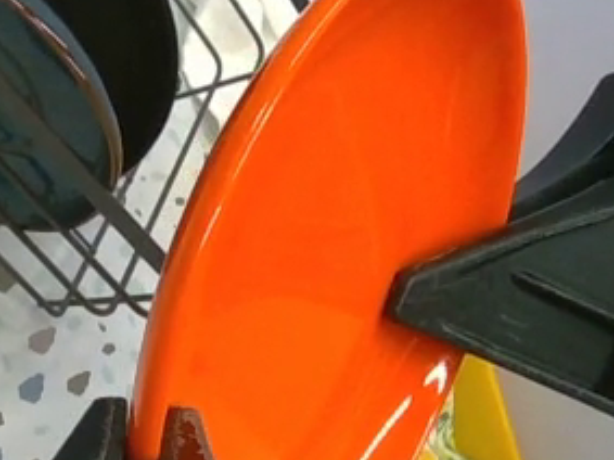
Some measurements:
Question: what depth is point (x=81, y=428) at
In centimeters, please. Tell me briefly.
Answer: I'd estimate 12.4 cm.

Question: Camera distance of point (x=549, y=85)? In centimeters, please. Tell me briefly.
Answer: 74.8 cm, roughly.

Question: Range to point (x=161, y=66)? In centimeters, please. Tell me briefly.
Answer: Its depth is about 33.4 cm.

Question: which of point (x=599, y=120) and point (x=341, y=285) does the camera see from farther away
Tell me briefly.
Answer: Farther: point (x=599, y=120)

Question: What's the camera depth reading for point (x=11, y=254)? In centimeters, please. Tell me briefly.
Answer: Looks like 40.7 cm.

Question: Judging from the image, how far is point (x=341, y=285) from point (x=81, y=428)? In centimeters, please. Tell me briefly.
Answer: About 9.3 cm apart.

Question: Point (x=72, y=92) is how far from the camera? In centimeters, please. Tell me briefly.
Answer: 27.5 cm or so.

